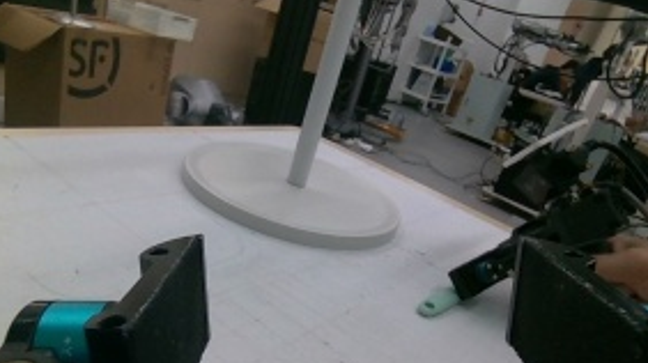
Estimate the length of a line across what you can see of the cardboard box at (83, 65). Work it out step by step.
Real span ~ 55.3 cm
Endpoints: (5, 65), (168, 65)
Apparent span = 168 - 5 = 163 px
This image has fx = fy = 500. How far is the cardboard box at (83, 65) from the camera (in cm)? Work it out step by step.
Depth = focal length * real span / apparent span = 500 * 55.3 / 163 = 169.6 cm
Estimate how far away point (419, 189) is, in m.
0.634
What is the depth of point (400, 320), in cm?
33.0
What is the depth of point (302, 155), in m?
0.457
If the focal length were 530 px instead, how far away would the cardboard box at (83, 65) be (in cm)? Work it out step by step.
Depth = focal length * real span / apparent span = 530 * 55.3 / 163 = 179.8 cm
